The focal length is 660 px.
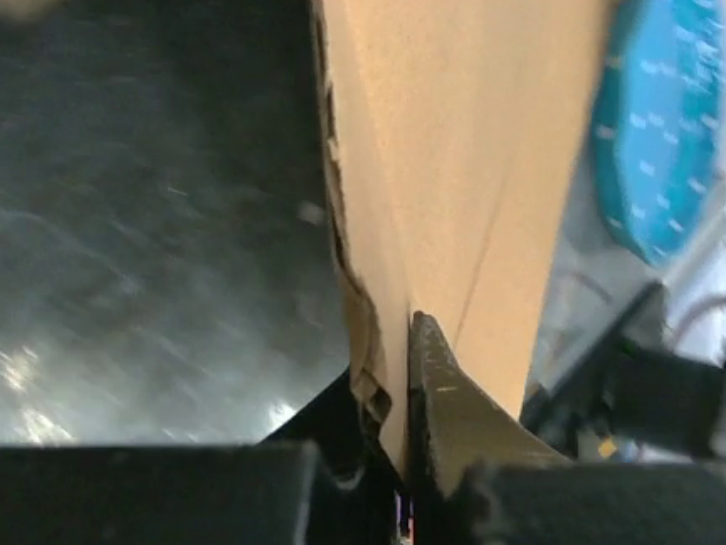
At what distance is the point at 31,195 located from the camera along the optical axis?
0.504 ft

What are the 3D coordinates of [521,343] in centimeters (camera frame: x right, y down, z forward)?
(8.1, 3.6, 33.0)

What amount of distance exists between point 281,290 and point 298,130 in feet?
0.167

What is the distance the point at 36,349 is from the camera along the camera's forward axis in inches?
6.32

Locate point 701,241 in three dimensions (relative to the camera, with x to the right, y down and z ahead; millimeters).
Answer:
(300, -27, 560)

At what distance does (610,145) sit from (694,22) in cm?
15.3

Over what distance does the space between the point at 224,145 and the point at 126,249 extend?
0.040m

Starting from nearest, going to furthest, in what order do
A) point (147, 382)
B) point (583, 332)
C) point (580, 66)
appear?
point (147, 382)
point (580, 66)
point (583, 332)

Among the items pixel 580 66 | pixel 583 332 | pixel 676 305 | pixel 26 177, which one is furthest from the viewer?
pixel 676 305

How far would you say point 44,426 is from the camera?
0.165 meters

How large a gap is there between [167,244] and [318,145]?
0.061 m

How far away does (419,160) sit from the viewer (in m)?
0.240

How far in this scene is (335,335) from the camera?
235 millimetres

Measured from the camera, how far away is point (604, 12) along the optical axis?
0.357 metres

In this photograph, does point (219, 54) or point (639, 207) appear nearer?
point (219, 54)

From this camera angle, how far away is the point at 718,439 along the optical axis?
0.341m

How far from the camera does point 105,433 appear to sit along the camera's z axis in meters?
0.177

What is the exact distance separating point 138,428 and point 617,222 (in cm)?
30.2

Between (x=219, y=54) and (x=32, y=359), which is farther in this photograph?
(x=219, y=54)

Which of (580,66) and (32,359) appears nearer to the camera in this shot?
(32,359)

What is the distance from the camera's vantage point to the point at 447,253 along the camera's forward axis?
0.262m

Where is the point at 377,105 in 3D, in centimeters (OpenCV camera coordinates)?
(0.5, -5.6, 21.7)
